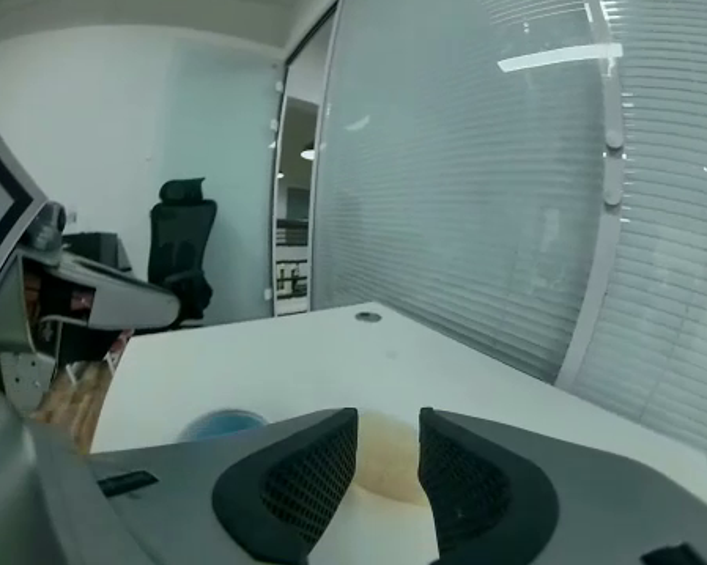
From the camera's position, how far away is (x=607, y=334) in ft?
0.74

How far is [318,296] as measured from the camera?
3.639 ft

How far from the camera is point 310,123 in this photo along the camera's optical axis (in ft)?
6.58

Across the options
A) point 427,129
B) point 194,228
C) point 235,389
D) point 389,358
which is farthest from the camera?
point 194,228

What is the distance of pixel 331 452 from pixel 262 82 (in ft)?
7.42

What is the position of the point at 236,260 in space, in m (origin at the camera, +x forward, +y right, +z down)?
(1.739, -0.881, -0.167)

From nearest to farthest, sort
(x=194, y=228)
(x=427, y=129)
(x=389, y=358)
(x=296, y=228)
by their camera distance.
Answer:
(x=389, y=358) < (x=427, y=129) < (x=194, y=228) < (x=296, y=228)

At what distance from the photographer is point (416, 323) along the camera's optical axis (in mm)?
490

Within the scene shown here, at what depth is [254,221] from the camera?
69.02 inches

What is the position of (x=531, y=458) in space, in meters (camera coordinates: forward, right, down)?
(0.048, 0.051, 0.053)

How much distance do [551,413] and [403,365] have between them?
0.696 ft

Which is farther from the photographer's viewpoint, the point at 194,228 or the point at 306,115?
the point at 306,115

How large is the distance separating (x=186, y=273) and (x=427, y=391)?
1172mm

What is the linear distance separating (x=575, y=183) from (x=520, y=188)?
3.80 inches

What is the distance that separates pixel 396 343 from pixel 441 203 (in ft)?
1.07

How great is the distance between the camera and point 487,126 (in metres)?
0.38

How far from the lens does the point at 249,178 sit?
1.66 metres

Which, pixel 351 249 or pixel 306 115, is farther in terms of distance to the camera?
pixel 306 115

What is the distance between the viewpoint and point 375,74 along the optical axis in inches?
25.24

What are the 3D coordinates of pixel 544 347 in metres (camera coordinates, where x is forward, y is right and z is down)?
(0.326, 0.329, 0.113)

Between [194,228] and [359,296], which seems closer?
[359,296]

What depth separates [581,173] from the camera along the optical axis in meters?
0.25

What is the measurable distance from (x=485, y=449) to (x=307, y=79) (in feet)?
7.93
